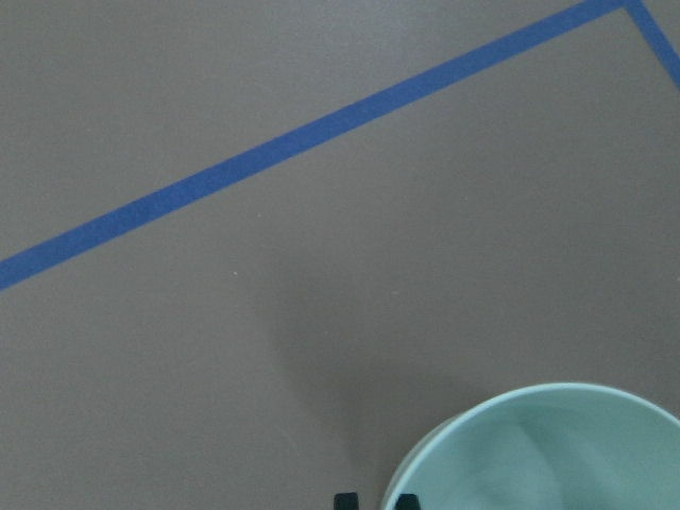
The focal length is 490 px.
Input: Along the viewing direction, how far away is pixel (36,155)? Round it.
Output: About 7 in
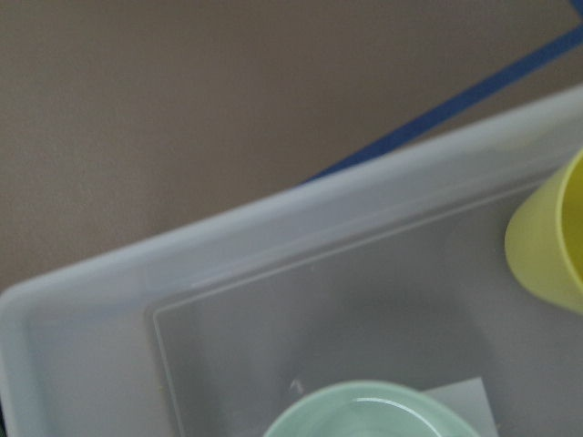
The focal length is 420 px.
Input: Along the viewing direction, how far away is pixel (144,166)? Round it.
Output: About 11 in
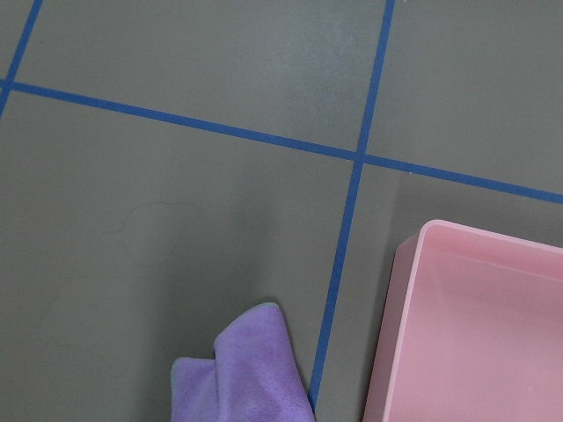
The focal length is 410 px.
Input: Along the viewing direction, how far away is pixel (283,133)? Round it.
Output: About 17 in
